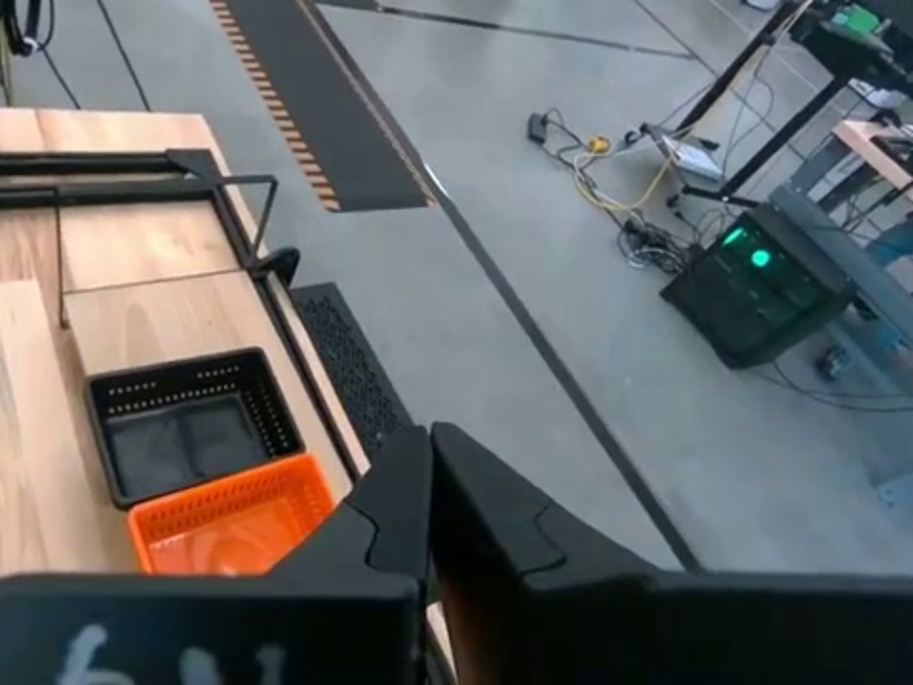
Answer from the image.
Find the distance between the orange basket at (x=219, y=529) and the camera. No need to be exact. Use a full sentence.
The orange basket at (x=219, y=529) sits 50 cm from the camera.

Quick one: in the hand's frame, is the orange basket at (x=219, y=529) up or down from the tool line, and how far? No need to be exact. Use a full sentence.
In the tool frame, the up-or-down offset from the tool line to the orange basket at (x=219, y=529) is 26 cm down.

The orange basket at (x=219, y=529): left or right of the hand? Use a full sentence.
With respect to the fingers, the orange basket at (x=219, y=529) is located on the left.

